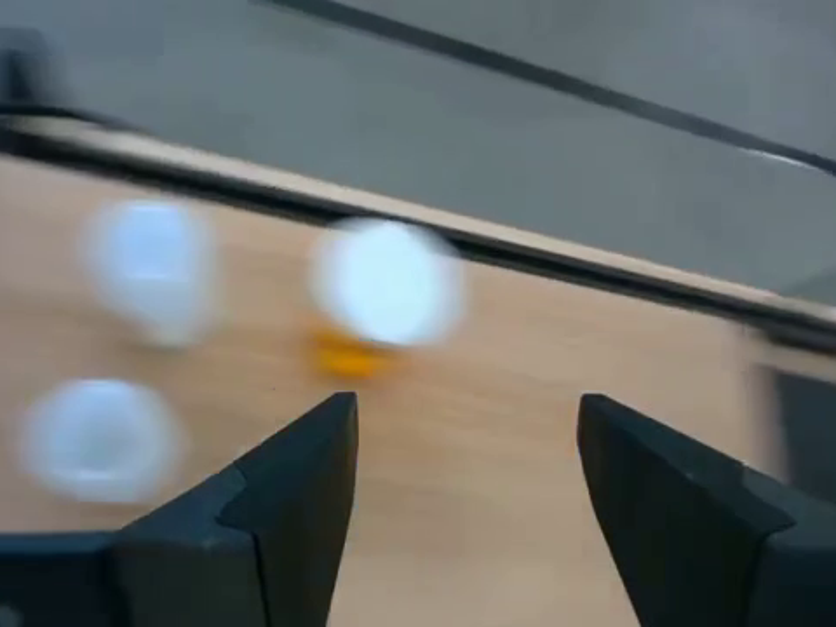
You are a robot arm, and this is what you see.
[request] If you cropped inward from the right edge of this photo, which would be cut off first, the white cap at column 389, row 289 or the white bottle at column 154, row 246?
[reply] the white cap
[request] Sweeping the gripper from the image's right edge toward its left edge, which object does it meet first, the white bottle at column 154, row 246 or the white cap at column 389, row 289?
[reply] the white cap
